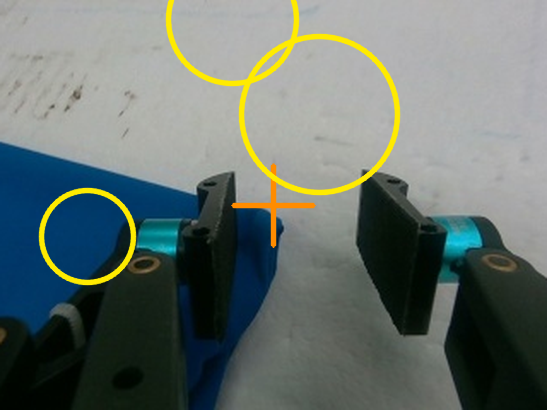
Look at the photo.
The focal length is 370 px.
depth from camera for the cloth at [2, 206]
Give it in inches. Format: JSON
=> {"value_in": 6.1}
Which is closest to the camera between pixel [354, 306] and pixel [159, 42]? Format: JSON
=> {"value": "pixel [354, 306]"}
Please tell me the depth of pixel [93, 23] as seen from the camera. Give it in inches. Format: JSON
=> {"value_in": 8.1}
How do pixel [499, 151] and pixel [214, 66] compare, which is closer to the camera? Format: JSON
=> {"value": "pixel [499, 151]"}
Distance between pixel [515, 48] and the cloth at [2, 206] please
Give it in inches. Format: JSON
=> {"value_in": 8.4}
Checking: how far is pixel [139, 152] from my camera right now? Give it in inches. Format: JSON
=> {"value_in": 6.0}
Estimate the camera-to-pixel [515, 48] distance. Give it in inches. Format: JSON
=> {"value_in": 5.4}
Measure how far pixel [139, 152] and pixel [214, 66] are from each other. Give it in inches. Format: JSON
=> {"value_in": 2.1}
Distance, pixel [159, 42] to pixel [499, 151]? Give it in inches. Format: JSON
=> {"value_in": 6.2}
